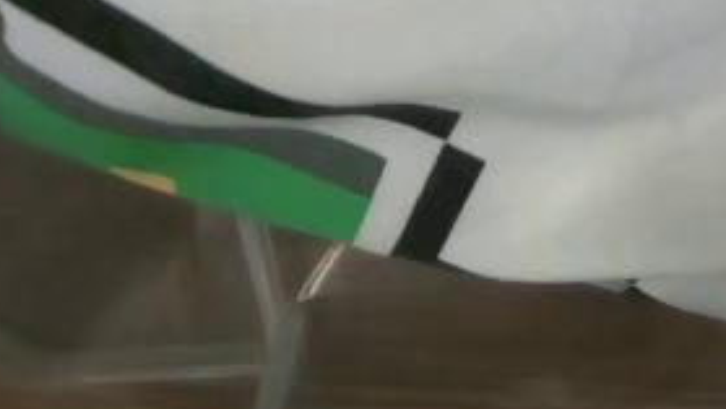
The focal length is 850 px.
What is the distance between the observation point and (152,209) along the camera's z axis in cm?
17.4

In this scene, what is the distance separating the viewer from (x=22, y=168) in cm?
17.5

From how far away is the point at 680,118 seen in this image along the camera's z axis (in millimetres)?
129

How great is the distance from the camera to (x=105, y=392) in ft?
0.650

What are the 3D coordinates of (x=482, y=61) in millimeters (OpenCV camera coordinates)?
(18, -21, 124)

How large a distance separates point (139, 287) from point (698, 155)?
0.115 m

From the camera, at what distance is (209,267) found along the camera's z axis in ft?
0.583

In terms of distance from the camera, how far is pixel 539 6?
12.2 cm

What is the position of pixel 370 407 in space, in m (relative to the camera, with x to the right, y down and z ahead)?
(0.003, 0.044, 0.186)

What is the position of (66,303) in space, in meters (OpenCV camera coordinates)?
(-0.061, 0.020, 0.189)

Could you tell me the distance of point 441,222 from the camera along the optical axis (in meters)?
0.128

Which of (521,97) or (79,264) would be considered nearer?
(521,97)

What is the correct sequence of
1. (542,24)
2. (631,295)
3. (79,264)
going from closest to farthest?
(542,24)
(631,295)
(79,264)

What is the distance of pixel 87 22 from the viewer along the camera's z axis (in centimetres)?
12.1

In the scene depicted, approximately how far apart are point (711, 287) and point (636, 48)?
0.162 ft

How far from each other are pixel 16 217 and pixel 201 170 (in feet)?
0.227

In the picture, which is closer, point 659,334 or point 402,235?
point 402,235

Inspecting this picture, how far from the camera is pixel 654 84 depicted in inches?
4.97

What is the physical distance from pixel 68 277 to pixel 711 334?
0.433 feet

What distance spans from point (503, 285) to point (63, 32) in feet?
0.296

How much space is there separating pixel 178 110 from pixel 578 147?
6.0 cm

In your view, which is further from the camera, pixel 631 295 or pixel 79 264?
pixel 79 264

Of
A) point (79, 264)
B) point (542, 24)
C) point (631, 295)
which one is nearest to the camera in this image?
point (542, 24)
